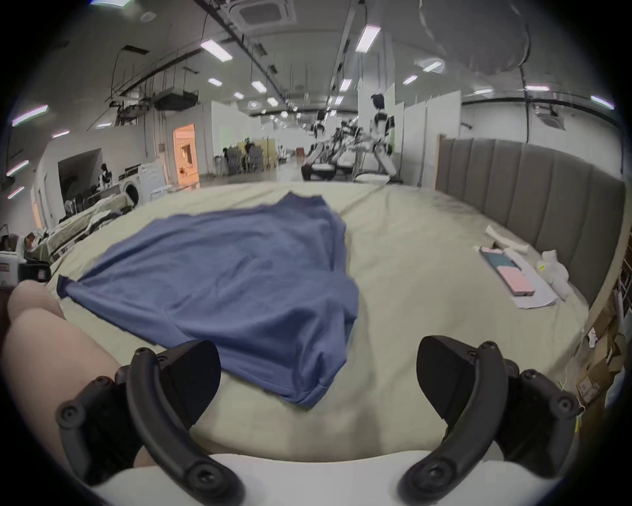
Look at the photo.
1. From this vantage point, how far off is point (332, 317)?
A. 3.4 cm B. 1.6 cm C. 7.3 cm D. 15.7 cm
D
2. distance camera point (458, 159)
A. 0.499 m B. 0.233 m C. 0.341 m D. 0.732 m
D
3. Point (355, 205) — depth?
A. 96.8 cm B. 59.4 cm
B
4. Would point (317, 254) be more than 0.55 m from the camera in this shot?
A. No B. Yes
A
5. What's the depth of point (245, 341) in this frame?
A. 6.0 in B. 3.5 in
A
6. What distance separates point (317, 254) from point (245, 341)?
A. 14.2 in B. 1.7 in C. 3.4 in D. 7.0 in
D
